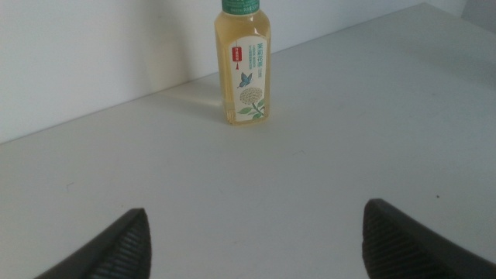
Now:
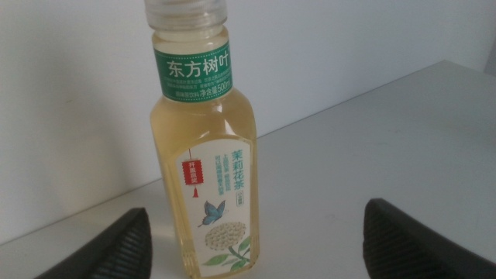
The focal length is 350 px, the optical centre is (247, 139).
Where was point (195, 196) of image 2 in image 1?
[237, 68]
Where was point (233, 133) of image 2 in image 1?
[258, 33]
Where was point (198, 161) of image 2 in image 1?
[240, 47]
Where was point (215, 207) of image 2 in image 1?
[247, 76]
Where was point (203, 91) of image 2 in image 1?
[244, 9]
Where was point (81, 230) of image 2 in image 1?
[163, 100]
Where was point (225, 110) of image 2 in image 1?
[254, 20]
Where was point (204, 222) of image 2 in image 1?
[240, 85]
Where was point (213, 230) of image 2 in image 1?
[244, 91]
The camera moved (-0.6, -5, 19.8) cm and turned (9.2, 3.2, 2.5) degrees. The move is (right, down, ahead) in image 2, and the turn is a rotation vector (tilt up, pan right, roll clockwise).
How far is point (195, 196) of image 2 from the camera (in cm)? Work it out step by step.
In image 1: (237, 68)
Lens distortion: small
Corrected for the turn = (237, 68) rotated by (-9.2, -3.2, -2.5) degrees = (216, 126)
Shift in y = 126 − 196 = -70 px
Pixels from centre = 126 − 139 = -13 px
Depth = (focal length × move down − pixels from centre × move ahead) ÷ shift = (350 × (-5) − (-13) × 19.8) ÷ (-70) = (-1750 − (-257.4)) ÷ (-70) = -1492.6 ÷ (-70) = 21.3 cm
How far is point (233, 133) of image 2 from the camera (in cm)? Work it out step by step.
In image 1: (258, 33)
Lens distortion: small
Corrected for the turn = (258, 33) rotated by (-9.2, -3.2, -2.5) degrees = (235, 92)
Shift in y = 92 − 133 = -41 px
Pixels from centre = 92 − 139 = -47 px
Depth = (focal length × move down − pixels from centre × move ahead) ÷ shift = (350 × (-5) − (-47) × 19.8) ÷ (-41) = (-1750 − (-930.6)) ÷ (-41) = -819.4 ÷ (-41) = 20.0 cm
